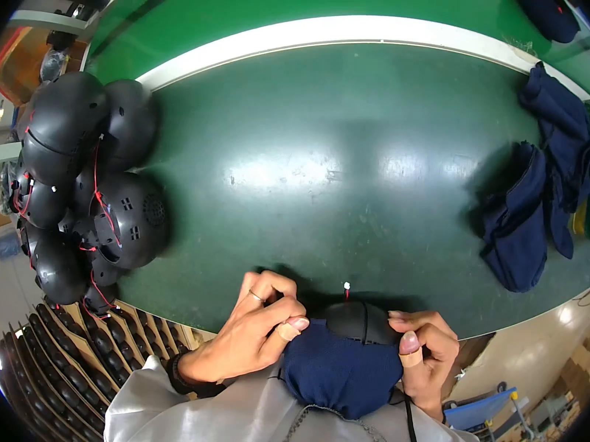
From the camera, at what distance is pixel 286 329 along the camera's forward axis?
216 millimetres

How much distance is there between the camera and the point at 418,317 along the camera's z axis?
7.65 inches

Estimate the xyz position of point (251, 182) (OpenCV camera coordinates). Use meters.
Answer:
(-0.048, -0.043, 0.248)

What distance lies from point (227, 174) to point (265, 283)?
12.9cm

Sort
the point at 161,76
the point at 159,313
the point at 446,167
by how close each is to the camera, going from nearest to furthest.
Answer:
the point at 446,167 → the point at 161,76 → the point at 159,313

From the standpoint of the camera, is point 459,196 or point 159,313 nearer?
point 459,196

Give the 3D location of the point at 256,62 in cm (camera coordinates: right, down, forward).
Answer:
(-4.5, -17.9, 20.9)

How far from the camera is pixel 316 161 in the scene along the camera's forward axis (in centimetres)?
22.9

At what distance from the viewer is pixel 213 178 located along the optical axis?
25.5 cm

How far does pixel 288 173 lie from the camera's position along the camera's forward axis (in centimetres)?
23.8

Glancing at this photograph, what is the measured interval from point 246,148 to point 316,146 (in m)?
0.077

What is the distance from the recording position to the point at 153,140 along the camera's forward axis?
253mm

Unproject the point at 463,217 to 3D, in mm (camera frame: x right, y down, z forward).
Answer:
(191, -2, 205)

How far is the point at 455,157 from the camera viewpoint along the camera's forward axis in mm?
193

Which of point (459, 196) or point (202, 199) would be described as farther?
point (202, 199)

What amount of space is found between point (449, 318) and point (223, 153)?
36.4 cm

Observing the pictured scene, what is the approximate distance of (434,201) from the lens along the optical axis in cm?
20.9

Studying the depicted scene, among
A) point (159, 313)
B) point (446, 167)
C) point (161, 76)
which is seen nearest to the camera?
point (446, 167)

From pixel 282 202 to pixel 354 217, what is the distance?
7.9cm

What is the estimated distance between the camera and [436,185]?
205 mm

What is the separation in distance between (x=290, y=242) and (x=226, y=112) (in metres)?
0.169

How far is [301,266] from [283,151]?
0.431ft
